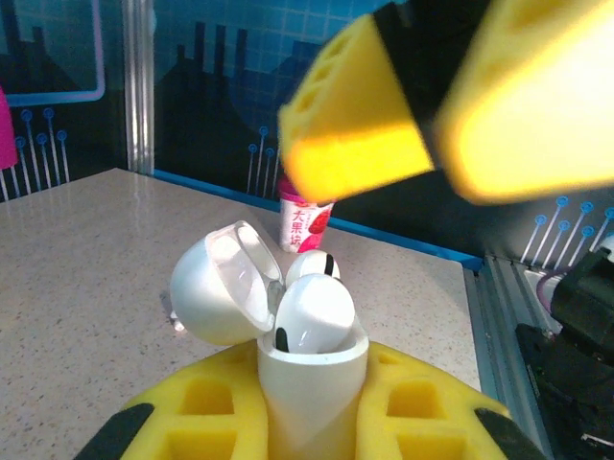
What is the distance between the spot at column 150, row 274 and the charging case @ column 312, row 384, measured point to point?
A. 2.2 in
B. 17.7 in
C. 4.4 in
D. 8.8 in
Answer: B
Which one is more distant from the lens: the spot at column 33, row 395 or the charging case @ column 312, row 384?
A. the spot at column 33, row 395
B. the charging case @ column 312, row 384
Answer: A
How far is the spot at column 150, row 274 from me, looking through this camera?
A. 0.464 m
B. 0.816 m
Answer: A
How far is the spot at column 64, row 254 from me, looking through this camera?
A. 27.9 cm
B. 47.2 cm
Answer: B
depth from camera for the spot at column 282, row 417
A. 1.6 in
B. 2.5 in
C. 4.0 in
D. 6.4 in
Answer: B
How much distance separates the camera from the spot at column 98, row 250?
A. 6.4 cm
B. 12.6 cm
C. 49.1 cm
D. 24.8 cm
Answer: C
